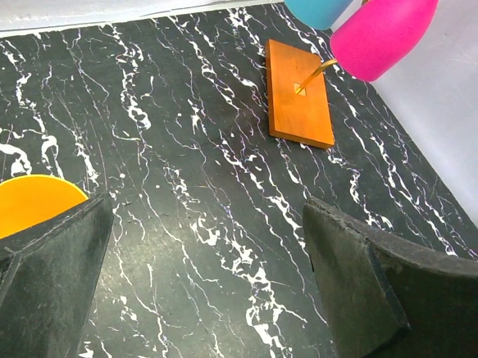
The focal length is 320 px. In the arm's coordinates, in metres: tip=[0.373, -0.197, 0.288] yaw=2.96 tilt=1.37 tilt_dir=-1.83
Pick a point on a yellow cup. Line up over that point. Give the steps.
Yellow cup: pixel (21, 202)
Going straight down, the gripper lands at: (122, 280)
Error right in the image ≈ -0.101 m
Error up in the image ≈ 0.035 m
Image right, in the arm's axes = (cos(yaw), sin(yaw)) = (cos(2.96), sin(2.96)) = (-0.984, 0.181)
Image up, in the arm's axes = (-sin(yaw), cos(yaw)) = (-0.181, -0.984)
Move = error right * image right + error up * image up = -0.101 * (-0.984, 0.181) + 0.035 * (-0.181, -0.984) = (0.093, -0.053) m
Target = tip + move = (0.373, -0.197) + (0.093, -0.053) = (0.466, -0.250) m
Length of the move = sqrt(0.093^2 + (-0.053)^2) = 0.107 m
Lined up to begin with (within 0.02 m)? 0.107 >= 0.02, so no
